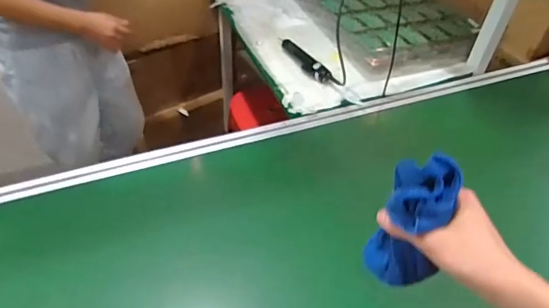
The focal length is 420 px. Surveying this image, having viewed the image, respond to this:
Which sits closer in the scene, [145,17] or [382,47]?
[382,47]

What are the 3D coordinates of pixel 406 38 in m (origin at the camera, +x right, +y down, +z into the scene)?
(0.371, -0.325, 1.169)

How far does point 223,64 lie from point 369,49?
2.464 feet

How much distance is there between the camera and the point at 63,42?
1.056 metres

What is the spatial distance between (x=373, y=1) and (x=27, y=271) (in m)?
1.182

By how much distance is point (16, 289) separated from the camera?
0.741 m

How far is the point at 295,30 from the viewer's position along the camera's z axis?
1.251 m

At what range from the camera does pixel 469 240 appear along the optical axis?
35.4 cm

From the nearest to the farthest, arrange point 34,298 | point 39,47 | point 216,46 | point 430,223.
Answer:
point 430,223 → point 34,298 → point 39,47 → point 216,46

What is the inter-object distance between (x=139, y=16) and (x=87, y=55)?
382 millimetres

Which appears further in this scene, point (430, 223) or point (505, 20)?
point (505, 20)

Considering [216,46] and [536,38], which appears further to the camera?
[216,46]

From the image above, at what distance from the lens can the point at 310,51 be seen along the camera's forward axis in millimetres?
1163

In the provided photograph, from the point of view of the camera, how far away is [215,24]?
1609 mm

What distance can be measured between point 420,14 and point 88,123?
1.046 metres

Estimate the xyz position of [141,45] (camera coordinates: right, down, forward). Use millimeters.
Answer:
(-486, -395, 1518)

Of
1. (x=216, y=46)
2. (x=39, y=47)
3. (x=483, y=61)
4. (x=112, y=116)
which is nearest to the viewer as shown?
(x=39, y=47)

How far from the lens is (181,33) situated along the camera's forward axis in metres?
1.576

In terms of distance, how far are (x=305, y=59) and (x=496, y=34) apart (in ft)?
1.648

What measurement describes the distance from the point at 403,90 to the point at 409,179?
0.799 metres

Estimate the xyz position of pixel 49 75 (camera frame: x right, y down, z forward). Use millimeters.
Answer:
(-587, -205, 1087)

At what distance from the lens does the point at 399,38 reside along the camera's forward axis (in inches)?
45.22

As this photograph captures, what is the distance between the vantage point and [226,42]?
167.1 centimetres
